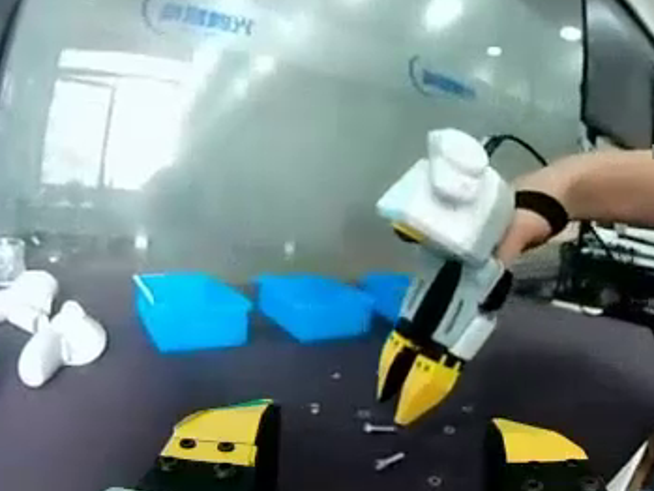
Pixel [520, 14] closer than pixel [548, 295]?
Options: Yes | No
No

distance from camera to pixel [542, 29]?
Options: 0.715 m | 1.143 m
1.143 m

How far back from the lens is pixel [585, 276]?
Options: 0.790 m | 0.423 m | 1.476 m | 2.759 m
0.790 m

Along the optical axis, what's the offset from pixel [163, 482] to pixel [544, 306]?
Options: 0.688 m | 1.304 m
0.688 m

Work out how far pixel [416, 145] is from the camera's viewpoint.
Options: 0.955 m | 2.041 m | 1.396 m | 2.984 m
0.955 m

